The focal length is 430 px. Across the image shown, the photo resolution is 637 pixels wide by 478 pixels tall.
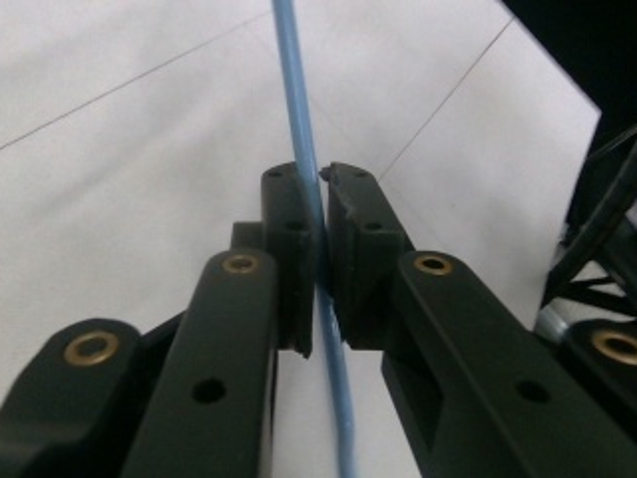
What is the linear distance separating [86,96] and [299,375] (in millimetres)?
117

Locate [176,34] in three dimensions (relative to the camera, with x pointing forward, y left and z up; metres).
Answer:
(0.168, 0.057, 0.081)

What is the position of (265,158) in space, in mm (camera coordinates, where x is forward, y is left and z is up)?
(170, 21, 32)

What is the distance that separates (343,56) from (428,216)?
3.59 inches

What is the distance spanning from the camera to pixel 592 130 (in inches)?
13.92

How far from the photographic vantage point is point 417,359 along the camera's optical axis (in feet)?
0.261

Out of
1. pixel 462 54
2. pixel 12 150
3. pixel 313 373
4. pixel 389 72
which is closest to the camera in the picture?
pixel 12 150

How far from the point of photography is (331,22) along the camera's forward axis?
8.91 inches

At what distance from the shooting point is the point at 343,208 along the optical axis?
0.321 ft

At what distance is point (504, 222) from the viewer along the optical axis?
0.243 m

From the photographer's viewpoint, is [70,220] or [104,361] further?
[70,220]

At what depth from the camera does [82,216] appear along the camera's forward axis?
0.123 metres

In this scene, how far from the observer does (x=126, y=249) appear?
12.7cm

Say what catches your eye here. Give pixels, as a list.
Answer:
- thin blue wire [291, 68]

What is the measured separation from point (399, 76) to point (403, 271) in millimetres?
188

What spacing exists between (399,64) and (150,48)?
141 mm

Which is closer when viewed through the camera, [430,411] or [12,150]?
[430,411]

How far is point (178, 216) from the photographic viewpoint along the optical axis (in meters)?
0.140
